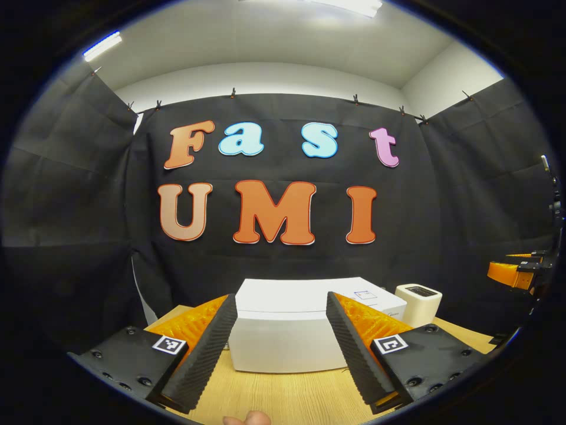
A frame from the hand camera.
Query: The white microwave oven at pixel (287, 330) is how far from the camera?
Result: 311 mm.
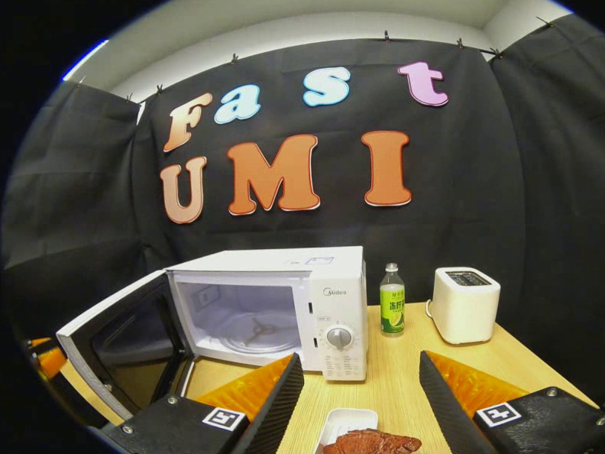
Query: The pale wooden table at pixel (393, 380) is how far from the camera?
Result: 323 mm.
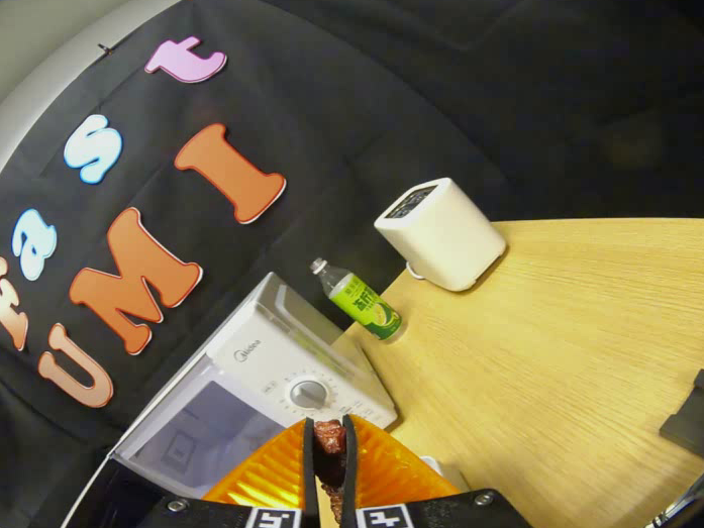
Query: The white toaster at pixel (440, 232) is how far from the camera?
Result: 425 mm.
